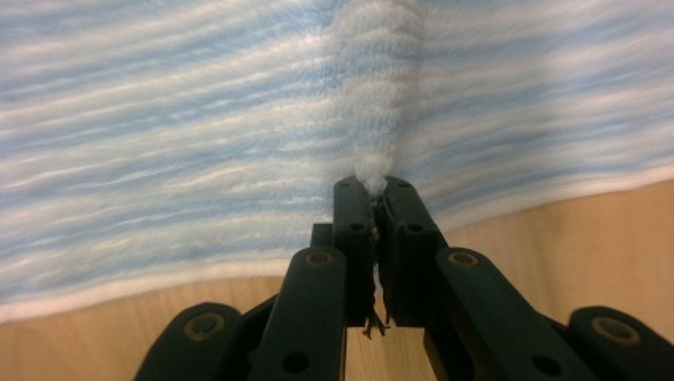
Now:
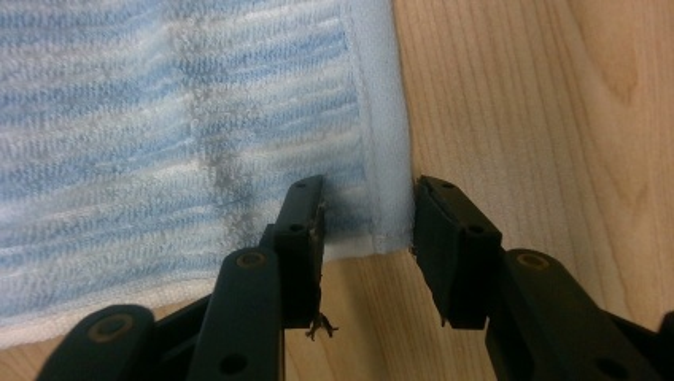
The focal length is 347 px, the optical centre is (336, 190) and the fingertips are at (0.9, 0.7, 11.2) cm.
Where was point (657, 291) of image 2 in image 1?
[571, 294]
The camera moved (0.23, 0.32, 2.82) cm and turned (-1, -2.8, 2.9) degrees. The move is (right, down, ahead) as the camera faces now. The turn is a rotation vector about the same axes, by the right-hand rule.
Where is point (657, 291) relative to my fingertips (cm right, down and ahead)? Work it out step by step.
Same point in image 1: (571, 294)
Lens distortion: small
Corrected for the turn = (571, 294) rotated by (1, 2.8, -2.9) degrees = (600, 278)
Shift in x = 600 - 657 = -57 px
Pixels from centre = 600 - 336 = 264 px
Depth = (focal length · move right - pixels from centre · move ahead) / shift = (347 · 0.23 - 264 · 2.82) / (-57) = (79.81 - 744.48) / (-57) = -664.67 / (-57) = 11.7 cm
Right of the camera = (x - centre x) · depth / focal length = (657 - 336) · 11.7 / 347 = 10.8 cm
Down from the camera = (y - centre y) · depth / focal length = (291 - 190) · 11.7 / 347 = 3.4 cm
From the fingertips = (right, down, depth) - fingertips = (10.8, 3.4, 11.7) - (0.9, 0.7, 11.2) = (9.9, 2.7, 0.5) cm
Is that point where the fingertips would close? no
